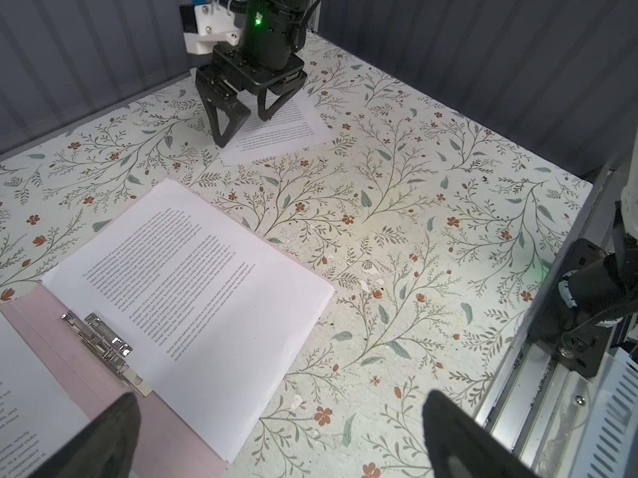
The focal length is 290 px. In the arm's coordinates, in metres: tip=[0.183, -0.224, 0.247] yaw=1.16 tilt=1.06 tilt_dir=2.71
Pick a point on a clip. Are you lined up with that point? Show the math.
Clip: pixel (103, 342)
Spot straight below the gripper: (272, 437)
Offset right in the image ≈ -0.191 m
Offset up in the image ≈ 0.087 m
Image right, in the arm's axes = (cos(yaw), sin(yaw)) = (cos(1.16), sin(1.16)) = (0.399, 0.917)
Image up, in the arm's axes = (-sin(yaw), cos(yaw)) = (-0.917, 0.399)
Move = offset right · image right + offset up · image up = -0.191 · (0.399, 0.917) + 0.087 · (-0.917, 0.399) = (-0.156, -0.140) m
Goal = tip + move = (0.183, -0.224) + (-0.156, -0.140) = (0.027, -0.364) m
Length of the move = √((-0.156)² + (-0.140)²) = 0.210 m
Lined up (within 0.02 m)? 0.210 ≥ 0.02, so no
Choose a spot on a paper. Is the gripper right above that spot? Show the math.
Paper: pixel (213, 304)
Spot straight below the gripper: (272, 437)
Offset right in the image ≈ -0.073 m
Offset up in the image ≈ 0.131 m
Image right, in the arm's axes = (cos(yaw), sin(yaw)) = (cos(1.16), sin(1.16)) = (0.399, 0.917)
Image up, in the arm's axes = (-sin(yaw), cos(yaw)) = (-0.917, 0.399)
Move = offset right · image right + offset up · image up = -0.073 · (0.399, 0.917) + 0.131 · (-0.917, 0.399) = (-0.149, -0.015) m
Goal = tip + move = (0.183, -0.224) + (-0.149, -0.015) = (0.034, -0.239) m
Length of the move = √((-0.149)² + (-0.015)²) = 0.150 m
Lined up (within 0.02 m)? 0.150 ≥ 0.02, so no
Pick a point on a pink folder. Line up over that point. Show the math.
Pink folder: pixel (176, 464)
Spot straight below the gripper: (272, 437)
Offset right in the image ≈ -0.092 m
Offset up in the image ≈ -0.019 m
Image right, in the arm's axes = (cos(yaw), sin(yaw)) = (cos(1.16), sin(1.16)) = (0.399, 0.917)
Image up, in the arm's axes = (-sin(yaw), cos(yaw)) = (-0.917, 0.399)
Move = offset right · image right + offset up · image up = -0.092 · (0.399, 0.917) + (-0.019) · (-0.917, 0.399) = (-0.019, -0.092) m
Goal = tip + move = (0.183, -0.224) + (-0.019, -0.092) = (0.164, -0.316) m
Length of the move = √((-0.019)² + (-0.092)²) = 0.094 m
Lined up already (within 0.02 m)? 0.094 ≥ 0.02, so no
